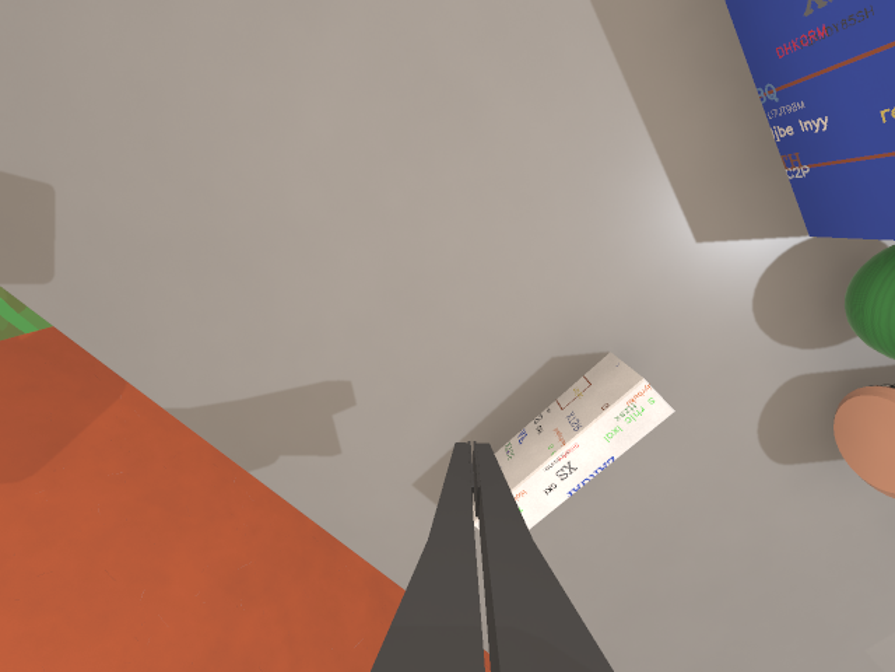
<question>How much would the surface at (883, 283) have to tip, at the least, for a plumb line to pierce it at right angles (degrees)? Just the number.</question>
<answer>89</answer>
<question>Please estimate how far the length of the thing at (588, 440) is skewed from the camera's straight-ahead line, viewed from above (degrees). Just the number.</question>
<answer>47</answer>
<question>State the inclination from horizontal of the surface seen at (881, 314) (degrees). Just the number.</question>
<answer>81</answer>
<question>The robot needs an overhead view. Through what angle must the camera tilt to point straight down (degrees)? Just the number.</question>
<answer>16</answer>
